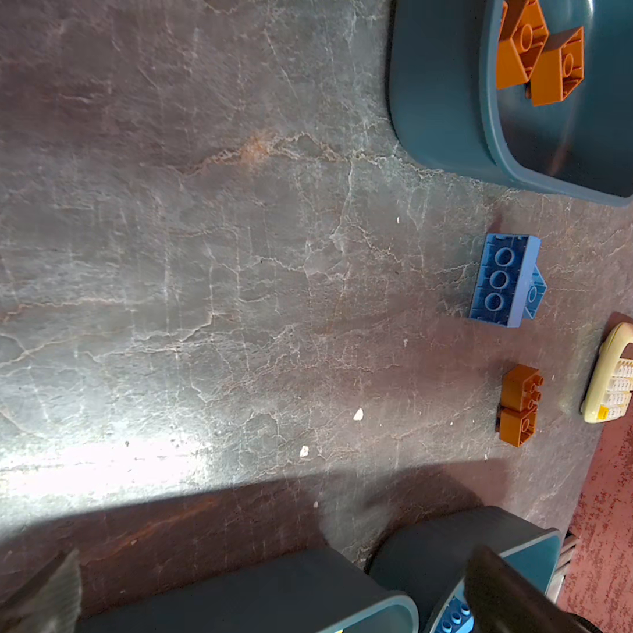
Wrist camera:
Q: Measure the sideways offset of the blue lego at x=504, y=284 from the jaws. Give it in m.
A: right 0.18
Q: How far does the TCP still need to travel forward to reach the level of the blue lego at x=504, y=284 in m? Leave out the unit.
A: 0.22
